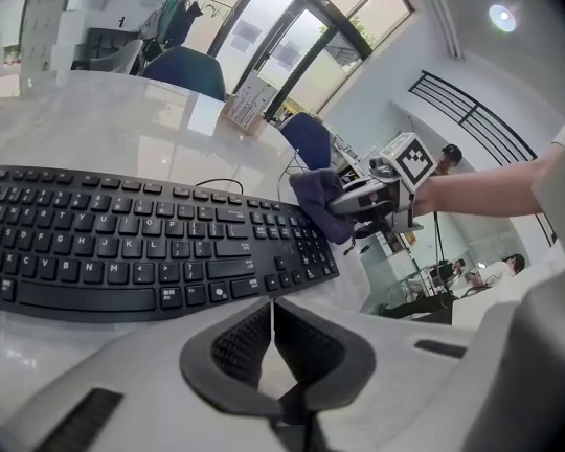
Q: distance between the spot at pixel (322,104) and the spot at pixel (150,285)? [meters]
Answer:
4.259 m.
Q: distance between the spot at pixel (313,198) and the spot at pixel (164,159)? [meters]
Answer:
0.236 m.
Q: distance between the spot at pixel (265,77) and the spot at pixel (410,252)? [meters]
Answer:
5.373 m.
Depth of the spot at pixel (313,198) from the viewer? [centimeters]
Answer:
26.7 cm.
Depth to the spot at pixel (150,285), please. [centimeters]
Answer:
8.9 cm.
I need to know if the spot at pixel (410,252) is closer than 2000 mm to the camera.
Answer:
No.
